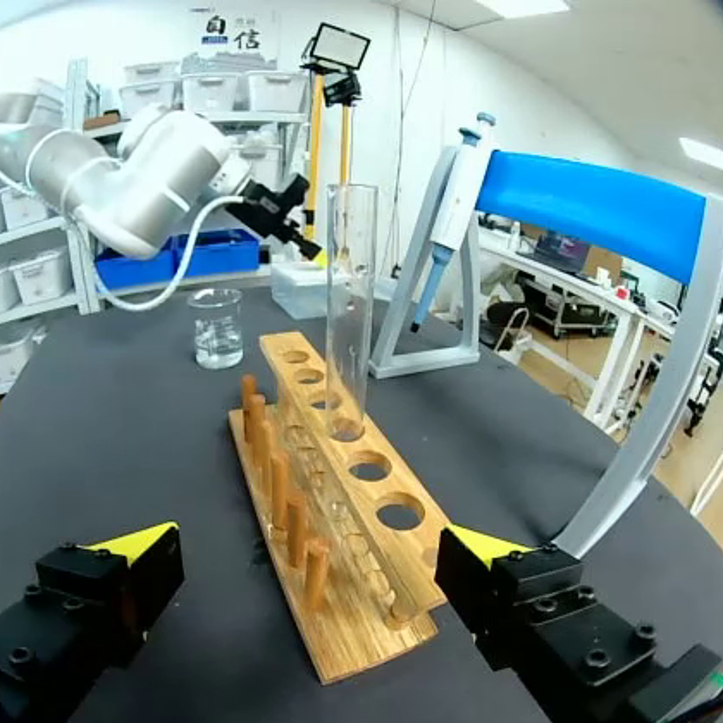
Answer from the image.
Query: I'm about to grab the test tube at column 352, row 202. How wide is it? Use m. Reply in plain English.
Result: It measures about 0.019 metres.
